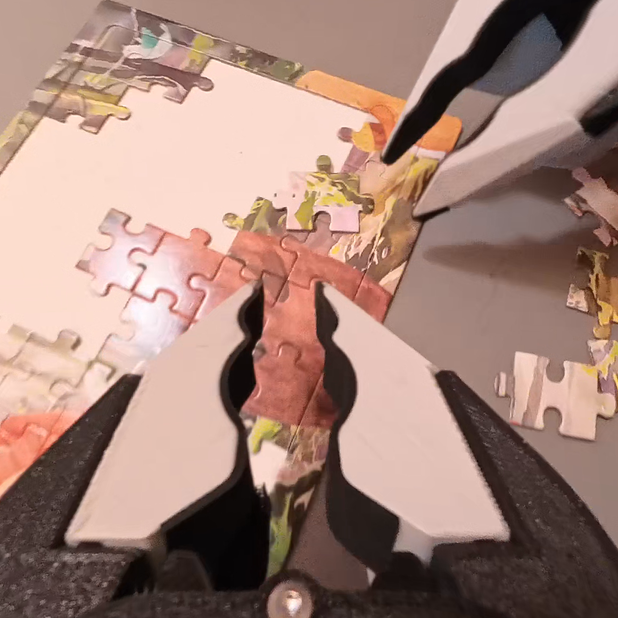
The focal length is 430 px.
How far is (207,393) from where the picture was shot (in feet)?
0.287

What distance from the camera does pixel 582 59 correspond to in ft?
0.437

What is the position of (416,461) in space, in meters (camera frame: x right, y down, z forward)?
(0.018, 0.027, 0.074)

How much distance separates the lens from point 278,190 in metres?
0.214

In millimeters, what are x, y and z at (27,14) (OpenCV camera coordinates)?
(-162, -168, 249)

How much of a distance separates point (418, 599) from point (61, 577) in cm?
4.7

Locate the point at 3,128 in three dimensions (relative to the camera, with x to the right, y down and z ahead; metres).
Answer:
(-0.160, -0.094, 0.223)

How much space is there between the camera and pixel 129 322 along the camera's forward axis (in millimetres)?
191

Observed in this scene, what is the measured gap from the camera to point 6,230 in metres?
0.205

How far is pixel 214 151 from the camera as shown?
0.725 ft

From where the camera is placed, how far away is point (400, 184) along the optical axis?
216 millimetres

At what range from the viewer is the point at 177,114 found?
228mm

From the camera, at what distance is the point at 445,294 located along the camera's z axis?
0.198m
